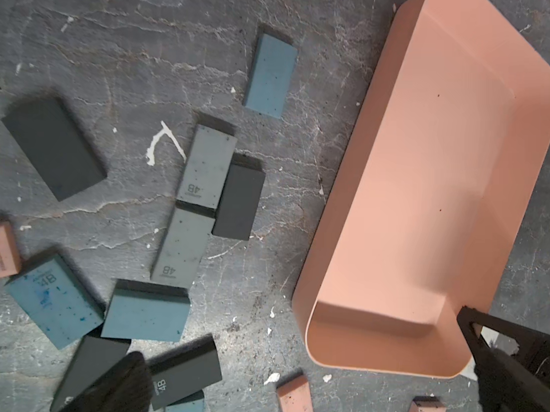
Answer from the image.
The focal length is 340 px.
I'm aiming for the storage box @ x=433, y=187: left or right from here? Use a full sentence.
Relative to my fingers, the storage box @ x=433, y=187 is on my right.
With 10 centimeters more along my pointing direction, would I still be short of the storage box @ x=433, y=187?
Yes
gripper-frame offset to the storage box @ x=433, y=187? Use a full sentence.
In the end effector's own frame, reaching the storage box @ x=433, y=187 takes a move of 10.5 centimeters right, 4.9 centimeters down and 20.3 centimeters forward.
